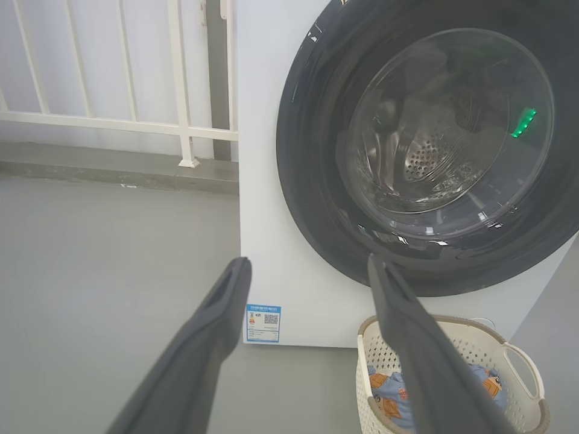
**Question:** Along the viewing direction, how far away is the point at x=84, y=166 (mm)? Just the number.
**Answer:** 1326

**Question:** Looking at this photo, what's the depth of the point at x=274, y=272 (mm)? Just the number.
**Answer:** 529

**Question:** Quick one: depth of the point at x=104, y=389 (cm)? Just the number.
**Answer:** 54.8

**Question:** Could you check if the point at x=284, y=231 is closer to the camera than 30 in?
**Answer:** Yes

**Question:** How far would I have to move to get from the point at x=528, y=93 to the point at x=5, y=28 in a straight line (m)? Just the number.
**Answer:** 1.682

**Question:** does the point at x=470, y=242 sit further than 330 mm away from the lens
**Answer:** Yes

